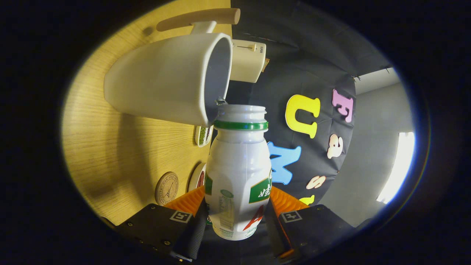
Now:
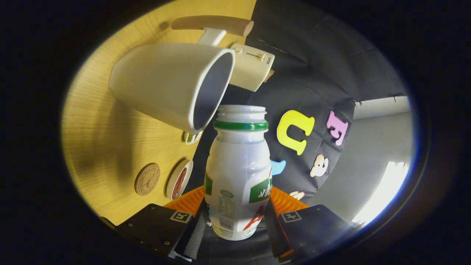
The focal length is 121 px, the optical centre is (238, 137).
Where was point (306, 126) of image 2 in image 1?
[313, 108]
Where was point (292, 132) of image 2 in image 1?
[300, 116]
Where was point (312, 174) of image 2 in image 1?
[329, 156]
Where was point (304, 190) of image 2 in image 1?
[325, 173]
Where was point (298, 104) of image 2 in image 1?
[300, 88]
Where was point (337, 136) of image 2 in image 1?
[346, 113]
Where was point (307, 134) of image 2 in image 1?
[316, 115]
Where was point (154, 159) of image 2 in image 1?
[170, 168]
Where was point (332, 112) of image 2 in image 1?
[334, 91]
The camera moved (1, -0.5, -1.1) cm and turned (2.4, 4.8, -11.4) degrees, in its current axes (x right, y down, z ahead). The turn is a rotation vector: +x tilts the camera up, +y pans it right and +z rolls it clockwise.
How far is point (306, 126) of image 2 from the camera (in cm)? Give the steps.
Match in image 1: (313, 108)
Lens distortion: too large to triangulate
Estimated depth ≈ 88.6 cm
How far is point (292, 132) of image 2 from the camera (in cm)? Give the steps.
Match in image 1: (300, 116)
Lens distortion: too large to triangulate
Estimated depth ≈ 86.0 cm
